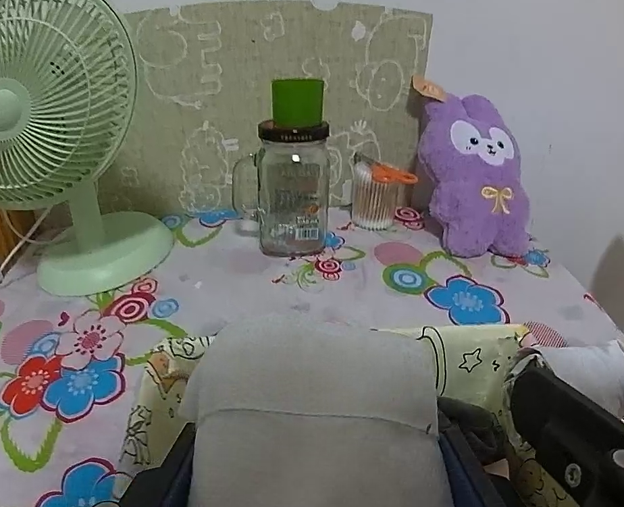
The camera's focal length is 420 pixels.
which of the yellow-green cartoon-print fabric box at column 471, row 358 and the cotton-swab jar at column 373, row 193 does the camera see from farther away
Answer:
the cotton-swab jar
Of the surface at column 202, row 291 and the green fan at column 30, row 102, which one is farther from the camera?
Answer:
the surface at column 202, row 291
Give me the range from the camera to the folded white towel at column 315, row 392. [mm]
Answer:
about 99 mm
